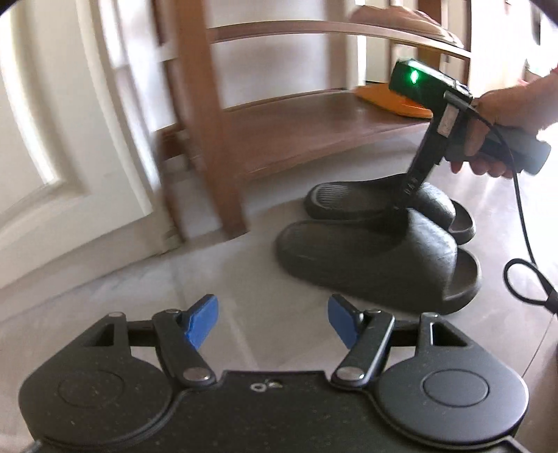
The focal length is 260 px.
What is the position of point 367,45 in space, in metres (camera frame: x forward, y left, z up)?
(0.660, -0.298, 0.653)

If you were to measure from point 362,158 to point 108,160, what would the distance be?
1.544ft

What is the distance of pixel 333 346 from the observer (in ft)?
0.794

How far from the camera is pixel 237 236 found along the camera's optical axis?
377mm

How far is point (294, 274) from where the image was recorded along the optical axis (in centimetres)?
31.6

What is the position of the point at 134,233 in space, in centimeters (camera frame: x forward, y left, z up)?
(32.8, 20.4, 0.7)

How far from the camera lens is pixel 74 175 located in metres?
0.223

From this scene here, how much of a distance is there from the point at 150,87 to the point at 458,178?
71.5cm

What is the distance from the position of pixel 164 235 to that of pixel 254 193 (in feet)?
0.582

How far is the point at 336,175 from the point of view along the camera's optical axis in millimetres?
471

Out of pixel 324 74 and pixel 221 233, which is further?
pixel 324 74

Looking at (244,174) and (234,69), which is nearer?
(244,174)

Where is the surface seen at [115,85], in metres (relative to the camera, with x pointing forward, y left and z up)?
(0.195, 0.169, 0.160)

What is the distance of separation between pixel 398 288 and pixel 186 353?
248 mm

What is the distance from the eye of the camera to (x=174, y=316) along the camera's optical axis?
9.2 centimetres

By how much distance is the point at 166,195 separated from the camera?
32.6 cm

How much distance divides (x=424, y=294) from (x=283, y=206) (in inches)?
10.09

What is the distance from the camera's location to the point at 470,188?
0.411m

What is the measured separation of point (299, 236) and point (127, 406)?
11.74 inches

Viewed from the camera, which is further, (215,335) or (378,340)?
(215,335)

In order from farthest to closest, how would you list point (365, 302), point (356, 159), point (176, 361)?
point (356, 159), point (365, 302), point (176, 361)

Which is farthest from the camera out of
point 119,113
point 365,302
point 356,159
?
point 356,159

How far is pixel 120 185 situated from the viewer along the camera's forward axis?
0.263 m
